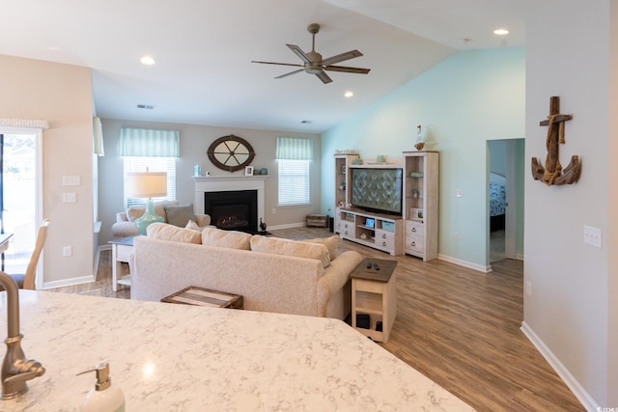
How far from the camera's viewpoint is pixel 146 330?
1111mm

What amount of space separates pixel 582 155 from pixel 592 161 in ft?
0.39

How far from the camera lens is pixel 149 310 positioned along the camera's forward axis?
4.16 ft

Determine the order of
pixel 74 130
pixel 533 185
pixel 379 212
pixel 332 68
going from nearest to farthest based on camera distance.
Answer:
pixel 533 185, pixel 332 68, pixel 74 130, pixel 379 212

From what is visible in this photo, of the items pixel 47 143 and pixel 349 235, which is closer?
pixel 47 143

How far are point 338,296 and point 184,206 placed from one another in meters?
4.30

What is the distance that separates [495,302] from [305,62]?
3.38 meters

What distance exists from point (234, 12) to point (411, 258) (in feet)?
14.4

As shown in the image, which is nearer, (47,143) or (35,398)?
(35,398)

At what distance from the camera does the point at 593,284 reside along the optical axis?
2.08 m

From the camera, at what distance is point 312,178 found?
8.95 meters

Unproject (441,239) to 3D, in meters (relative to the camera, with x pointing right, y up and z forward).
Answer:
(2.20, -0.56, 5.61)

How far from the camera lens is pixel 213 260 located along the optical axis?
9.88ft

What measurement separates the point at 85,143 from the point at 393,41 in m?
4.25

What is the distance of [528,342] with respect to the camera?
2.89m

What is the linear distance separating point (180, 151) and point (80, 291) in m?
3.67

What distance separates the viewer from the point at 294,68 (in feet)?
16.4

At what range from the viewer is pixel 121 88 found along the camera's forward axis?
5027 millimetres

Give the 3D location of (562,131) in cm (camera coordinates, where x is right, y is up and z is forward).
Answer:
(180, 53, 241)

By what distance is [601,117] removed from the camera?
200 centimetres

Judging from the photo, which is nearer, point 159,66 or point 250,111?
point 159,66

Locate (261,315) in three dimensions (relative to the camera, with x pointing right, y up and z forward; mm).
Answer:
(-175, -399, 1242)

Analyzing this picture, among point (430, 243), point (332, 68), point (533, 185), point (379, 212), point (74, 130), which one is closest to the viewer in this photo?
point (533, 185)
